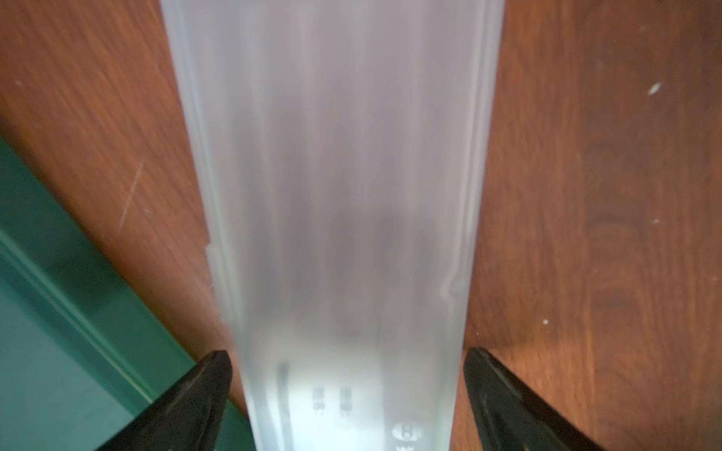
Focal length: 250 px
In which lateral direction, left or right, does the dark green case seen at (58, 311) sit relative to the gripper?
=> The answer is left.
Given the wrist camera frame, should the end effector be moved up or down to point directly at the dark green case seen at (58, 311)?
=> Up, toward the dark green case seen at (58, 311).
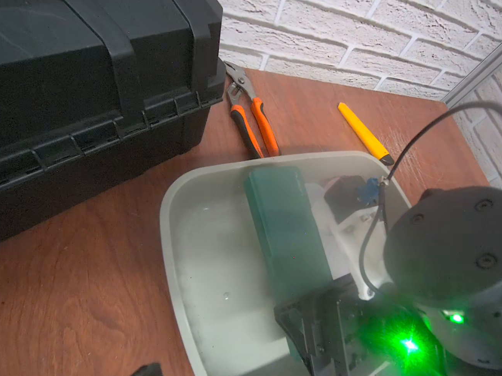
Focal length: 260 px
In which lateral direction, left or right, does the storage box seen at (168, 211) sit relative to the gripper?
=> The answer is left.
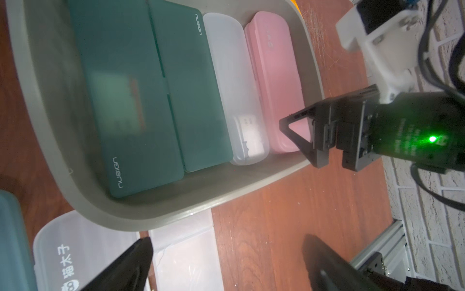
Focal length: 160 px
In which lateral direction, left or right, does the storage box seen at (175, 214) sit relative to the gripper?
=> The answer is left.
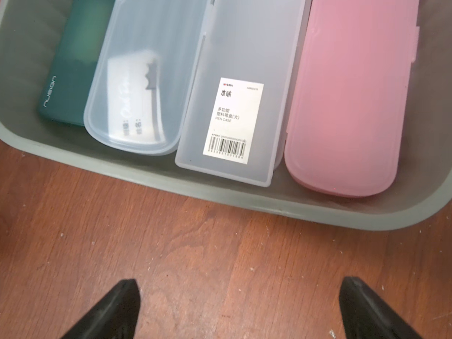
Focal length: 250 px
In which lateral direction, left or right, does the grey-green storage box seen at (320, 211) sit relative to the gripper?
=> The answer is right.
